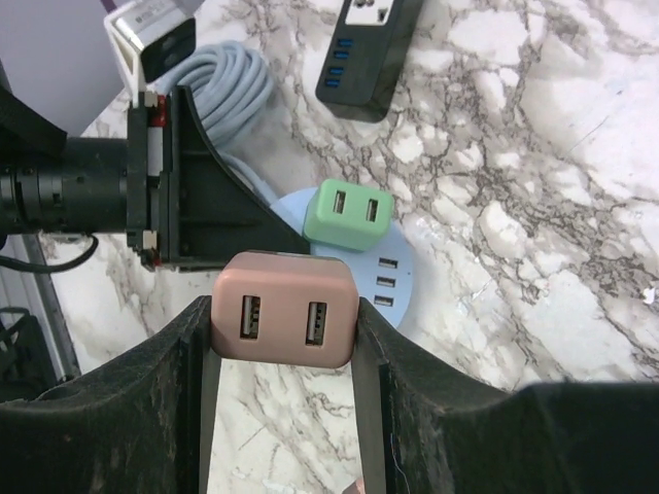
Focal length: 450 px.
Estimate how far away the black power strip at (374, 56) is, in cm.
33.0
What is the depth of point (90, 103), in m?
0.520
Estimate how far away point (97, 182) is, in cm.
23.7
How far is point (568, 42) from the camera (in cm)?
29.2
